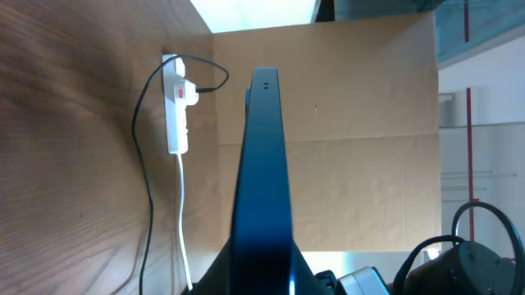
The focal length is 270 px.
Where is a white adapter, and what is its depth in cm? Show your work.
Position in the image: (181, 95)
Endpoints: (178, 58), (185, 152)
Apparent span = √((185 - 178)² + (152 - 58)²) = 94 px
True span ≈ 19.9 cm
Distance = focal length × true span / apparent span = 270 × 19.9 / 94 = 57.2 cm
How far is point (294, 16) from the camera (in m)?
0.869
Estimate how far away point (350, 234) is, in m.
0.931
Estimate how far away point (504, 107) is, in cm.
255.7
